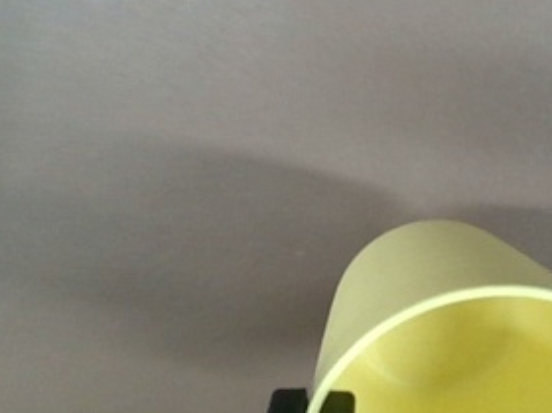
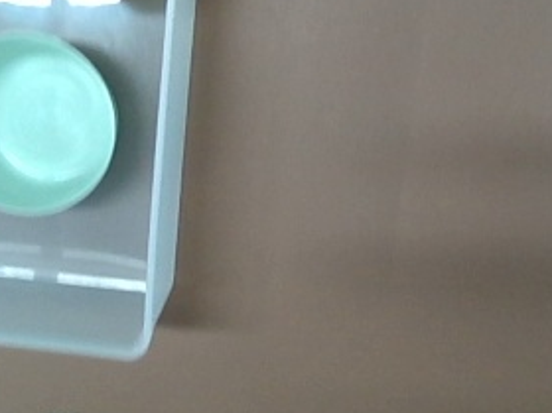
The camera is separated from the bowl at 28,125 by 573mm.
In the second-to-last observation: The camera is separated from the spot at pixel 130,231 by 269mm.
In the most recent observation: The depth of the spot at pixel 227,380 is 595mm.
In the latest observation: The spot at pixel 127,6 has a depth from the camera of 551mm.
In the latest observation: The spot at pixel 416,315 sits 569mm from the camera.
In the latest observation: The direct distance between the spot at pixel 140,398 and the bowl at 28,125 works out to 223mm.
